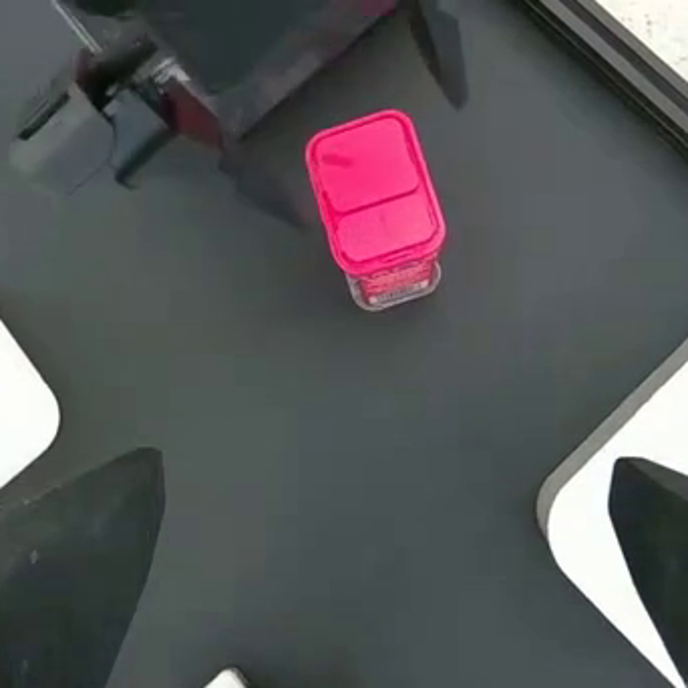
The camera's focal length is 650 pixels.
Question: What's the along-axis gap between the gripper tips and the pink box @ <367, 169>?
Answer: approximately 19.6 centimeters

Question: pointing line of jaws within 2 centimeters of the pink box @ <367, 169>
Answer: no

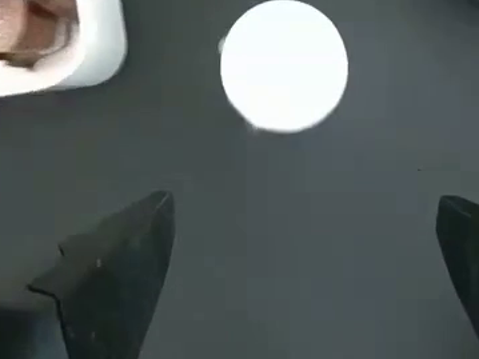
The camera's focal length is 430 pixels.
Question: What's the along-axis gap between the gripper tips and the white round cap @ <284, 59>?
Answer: approximately 5.1 centimeters

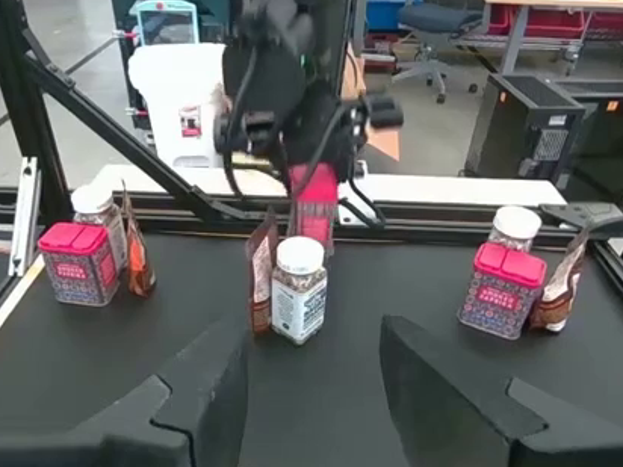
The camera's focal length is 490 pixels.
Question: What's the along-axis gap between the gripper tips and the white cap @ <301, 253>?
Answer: approximately 34.0 centimeters

